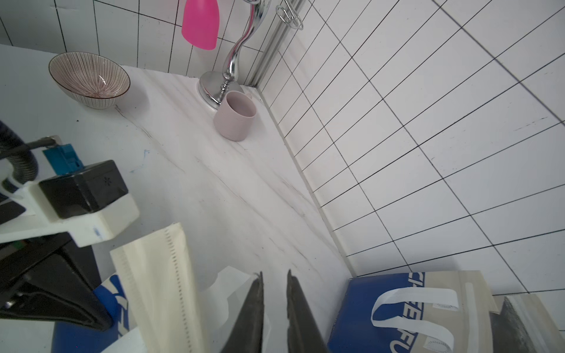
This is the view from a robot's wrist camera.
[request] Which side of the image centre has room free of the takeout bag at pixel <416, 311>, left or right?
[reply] left
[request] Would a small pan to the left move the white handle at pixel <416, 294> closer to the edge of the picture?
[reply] yes
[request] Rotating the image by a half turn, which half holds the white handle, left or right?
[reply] left
